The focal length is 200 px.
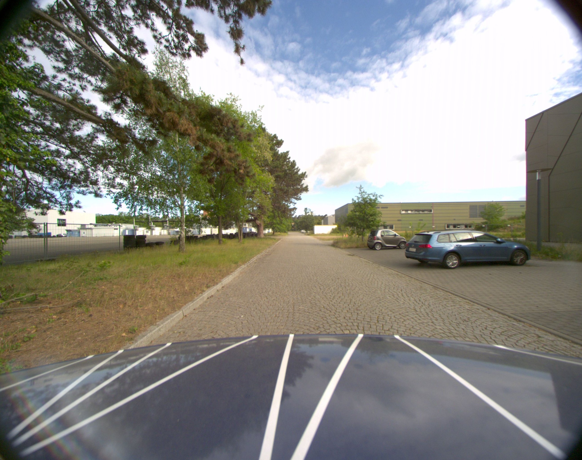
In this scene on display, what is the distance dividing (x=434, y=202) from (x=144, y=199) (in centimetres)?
8200

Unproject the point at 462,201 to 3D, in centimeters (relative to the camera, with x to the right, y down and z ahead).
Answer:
(5808, -1048, 6968)

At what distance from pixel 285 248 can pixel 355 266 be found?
1050 centimetres

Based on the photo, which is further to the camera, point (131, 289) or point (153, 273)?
point (153, 273)

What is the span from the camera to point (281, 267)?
9259 mm

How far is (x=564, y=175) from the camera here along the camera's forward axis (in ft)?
46.7

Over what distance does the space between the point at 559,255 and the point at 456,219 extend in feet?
247

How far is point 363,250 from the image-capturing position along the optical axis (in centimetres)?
1664

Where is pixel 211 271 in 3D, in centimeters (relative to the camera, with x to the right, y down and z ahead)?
(-272, 132, 688)

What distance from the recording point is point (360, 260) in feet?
39.5

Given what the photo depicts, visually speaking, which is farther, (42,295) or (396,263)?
(396,263)

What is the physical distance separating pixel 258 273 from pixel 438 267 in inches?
311

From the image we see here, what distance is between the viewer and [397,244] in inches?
599

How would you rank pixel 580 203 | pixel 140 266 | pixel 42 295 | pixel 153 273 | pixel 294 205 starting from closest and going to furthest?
pixel 42 295
pixel 153 273
pixel 140 266
pixel 580 203
pixel 294 205

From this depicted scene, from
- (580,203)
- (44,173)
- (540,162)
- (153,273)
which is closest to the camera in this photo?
(44,173)

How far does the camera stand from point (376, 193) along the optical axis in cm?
1824

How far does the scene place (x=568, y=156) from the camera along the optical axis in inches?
550

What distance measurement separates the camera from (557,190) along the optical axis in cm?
1466

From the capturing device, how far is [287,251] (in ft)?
52.9

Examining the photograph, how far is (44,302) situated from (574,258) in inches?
673

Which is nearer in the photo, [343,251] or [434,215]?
[343,251]

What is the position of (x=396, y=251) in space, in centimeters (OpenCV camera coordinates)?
(770, 141, 1510)

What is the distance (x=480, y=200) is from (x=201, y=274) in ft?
303
